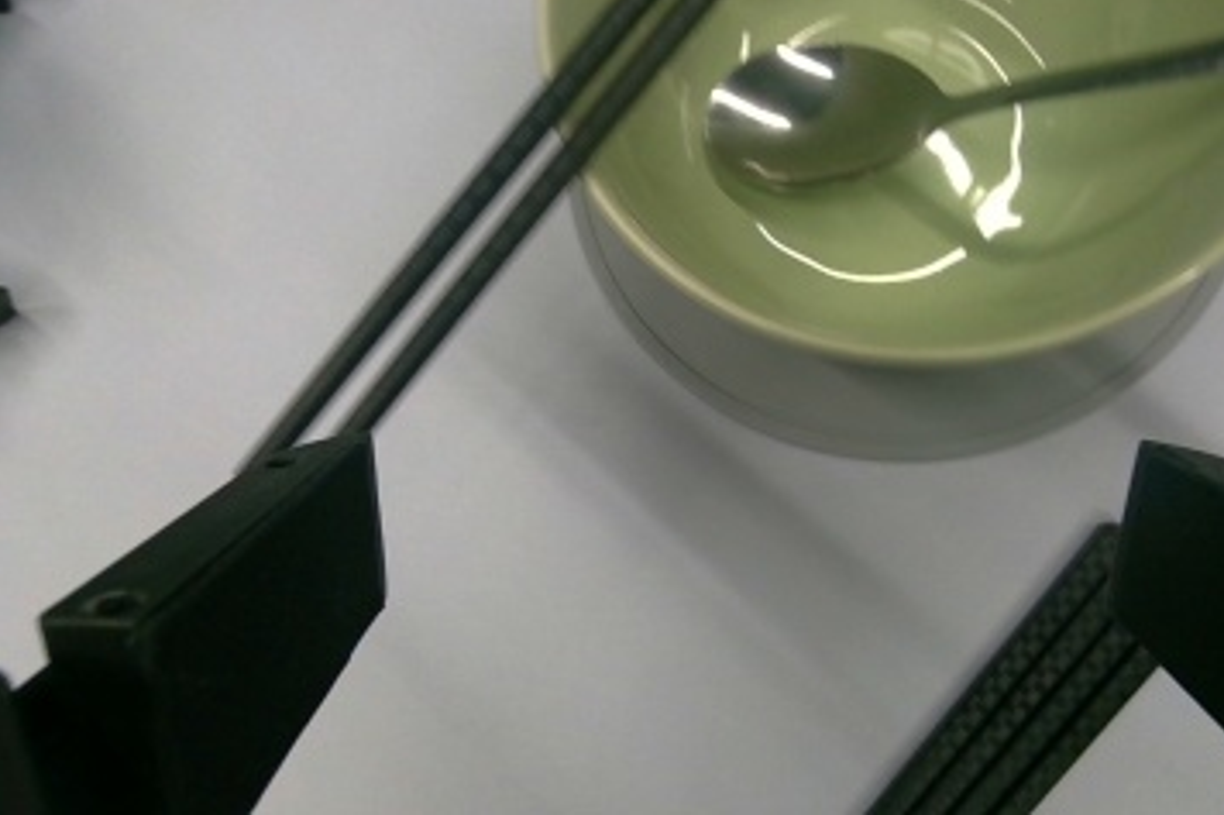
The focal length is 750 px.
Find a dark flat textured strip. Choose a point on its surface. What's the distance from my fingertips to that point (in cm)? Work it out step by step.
Where the fingertips would meet: at (728, 445), depth ≈ 11.2 cm
Dark flat textured strip: at (1019, 703), depth ≈ 15.8 cm
Forward = object depth - fingertip depth = 15.8 - 11.2 = 4.6 cm
Right of the fingertips ≈ 6.6 cm
Down from the fingertips ≈ 5.8 cm
Distance = √(forward² + right² + down²) = √(4.6² + 6.6² + 5.8²) = 9.9 cm
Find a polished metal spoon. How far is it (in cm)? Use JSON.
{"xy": [820, 111], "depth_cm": 15.5}
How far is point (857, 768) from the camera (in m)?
0.16
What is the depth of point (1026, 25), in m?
0.16
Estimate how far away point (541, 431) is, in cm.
18.3
